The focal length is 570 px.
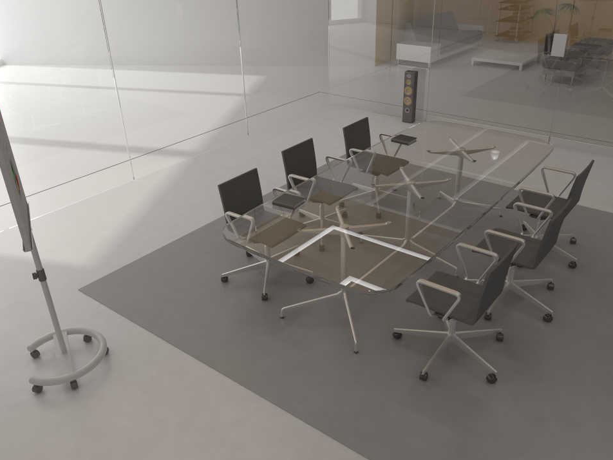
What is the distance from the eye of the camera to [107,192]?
20.4 feet

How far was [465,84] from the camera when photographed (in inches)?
296

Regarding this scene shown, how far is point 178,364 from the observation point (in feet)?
12.2

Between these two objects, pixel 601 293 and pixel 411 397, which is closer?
pixel 411 397

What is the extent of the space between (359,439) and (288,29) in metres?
6.16

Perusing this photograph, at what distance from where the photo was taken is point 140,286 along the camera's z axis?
456 centimetres

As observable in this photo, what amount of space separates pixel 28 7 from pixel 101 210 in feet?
6.42

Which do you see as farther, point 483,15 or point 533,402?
point 483,15

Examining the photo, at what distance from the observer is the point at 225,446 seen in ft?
10.2

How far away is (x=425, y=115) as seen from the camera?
26.5 ft

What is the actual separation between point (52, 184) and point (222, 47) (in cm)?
266

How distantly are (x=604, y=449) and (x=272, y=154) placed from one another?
16.6 ft

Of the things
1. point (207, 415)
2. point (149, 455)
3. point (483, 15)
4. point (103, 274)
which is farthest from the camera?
point (483, 15)

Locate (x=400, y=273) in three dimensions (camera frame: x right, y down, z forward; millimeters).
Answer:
(541, 249, 3268)

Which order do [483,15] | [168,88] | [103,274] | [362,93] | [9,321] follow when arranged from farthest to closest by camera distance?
[362,93], [483,15], [168,88], [103,274], [9,321]

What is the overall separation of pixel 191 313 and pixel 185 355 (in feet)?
1.54

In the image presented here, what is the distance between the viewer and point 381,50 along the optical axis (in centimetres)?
811

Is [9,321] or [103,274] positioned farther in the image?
[103,274]

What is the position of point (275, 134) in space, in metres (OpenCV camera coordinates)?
(-0.42, -1.29, 7.80)

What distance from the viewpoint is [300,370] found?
3632 millimetres

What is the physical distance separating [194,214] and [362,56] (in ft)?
13.3

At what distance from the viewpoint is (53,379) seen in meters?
3.47

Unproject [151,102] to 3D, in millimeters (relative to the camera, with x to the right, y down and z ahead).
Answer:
(-1734, -1424, 6432)
